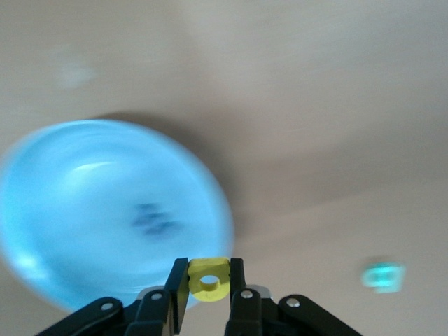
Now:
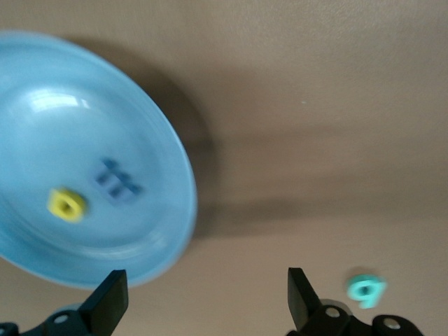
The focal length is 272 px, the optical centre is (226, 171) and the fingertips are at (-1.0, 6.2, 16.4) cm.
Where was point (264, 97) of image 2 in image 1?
[262, 129]
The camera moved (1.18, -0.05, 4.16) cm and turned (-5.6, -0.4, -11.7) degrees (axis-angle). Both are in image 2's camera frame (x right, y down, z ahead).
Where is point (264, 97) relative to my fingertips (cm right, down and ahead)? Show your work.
Same point in image 1: (262, 129)
Lens distortion: small
With the camera's turn undone = (262, 129) rotated by (5.6, 0.4, 11.7) degrees = (275, 110)
Parallax in y = 110 - 97 = 13 px
Pixels from centre = 110 - 171 = -61 px
Depth = (focal length · move down - pixels from centre · move ahead) / parallax = (272 · (-0.05) - (-61) · 4.16) / 13 = (-13.6 - (-253.76)) / 13 = 240.16 / 13 = 18.5 cm
Right of the camera = (x - centre x) · depth / focal length = (264 - 226) · 18.5 / 272 = 2.6 cm
Down from the camera = (y - centre y) · depth / focal length = (97 - 171) · 18.5 / 272 = -5.0 cm
From the fingertips = (right, down, depth) - fingertips = (2.6, -5.0, 18.5) - (-1.0, 6.2, 16.4) = (3.6, -11.2, 2.1) cm
Between the fingers? no
